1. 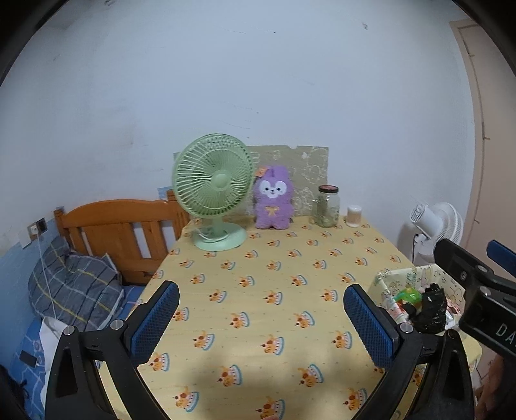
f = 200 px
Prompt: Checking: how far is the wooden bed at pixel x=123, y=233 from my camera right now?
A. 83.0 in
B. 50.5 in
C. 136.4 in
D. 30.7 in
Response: D. 30.7 in

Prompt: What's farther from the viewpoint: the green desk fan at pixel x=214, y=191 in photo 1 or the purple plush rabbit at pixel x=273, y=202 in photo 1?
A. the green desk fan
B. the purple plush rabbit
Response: B. the purple plush rabbit

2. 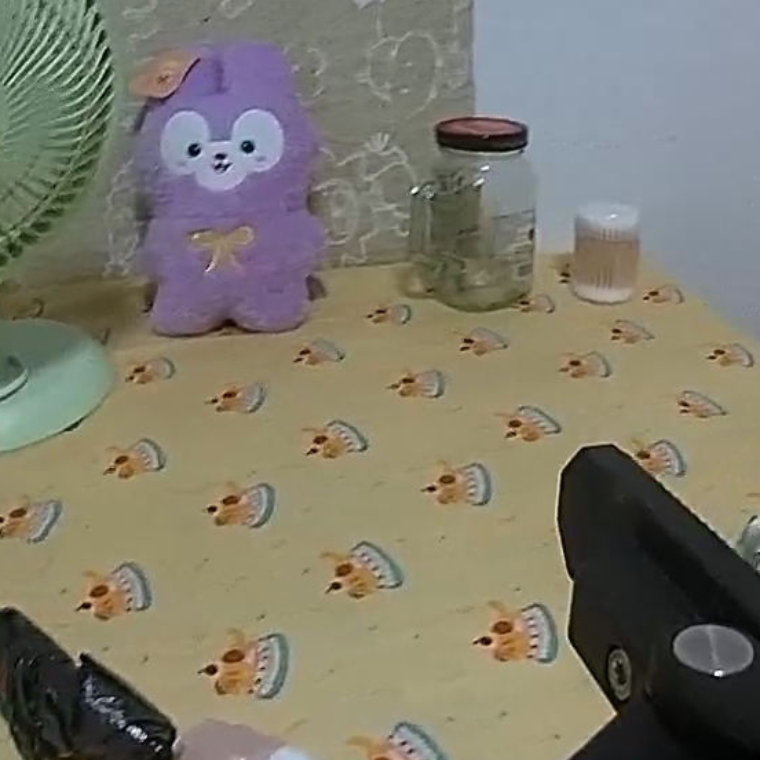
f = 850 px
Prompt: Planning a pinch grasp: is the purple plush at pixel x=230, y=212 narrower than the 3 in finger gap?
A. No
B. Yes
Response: A. No

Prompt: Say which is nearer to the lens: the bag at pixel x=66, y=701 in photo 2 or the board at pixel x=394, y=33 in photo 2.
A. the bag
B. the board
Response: A. the bag

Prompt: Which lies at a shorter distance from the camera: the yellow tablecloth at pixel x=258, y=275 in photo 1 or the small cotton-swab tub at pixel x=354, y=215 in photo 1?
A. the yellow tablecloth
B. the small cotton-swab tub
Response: A. the yellow tablecloth

